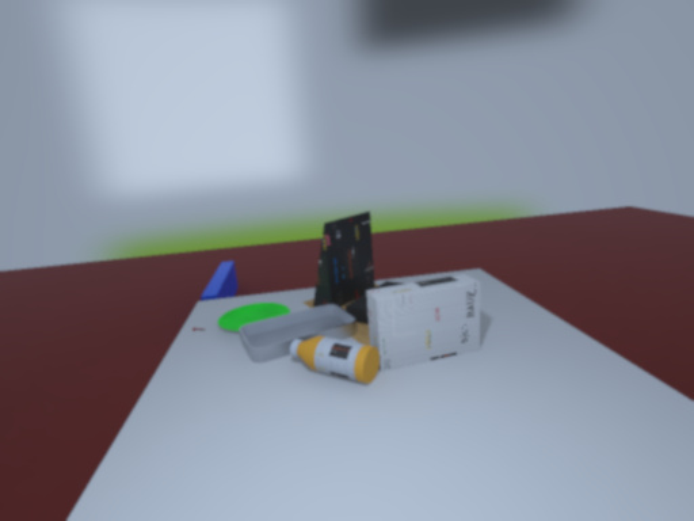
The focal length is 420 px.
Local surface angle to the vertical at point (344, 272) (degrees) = 0
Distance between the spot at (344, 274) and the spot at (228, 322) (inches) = 11
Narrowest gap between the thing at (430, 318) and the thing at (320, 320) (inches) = 4
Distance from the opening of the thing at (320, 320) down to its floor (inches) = 1
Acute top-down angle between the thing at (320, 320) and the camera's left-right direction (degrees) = 26
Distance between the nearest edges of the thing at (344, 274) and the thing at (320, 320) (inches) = 1
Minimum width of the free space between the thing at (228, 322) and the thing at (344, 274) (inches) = 2
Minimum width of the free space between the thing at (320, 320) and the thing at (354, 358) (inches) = 1
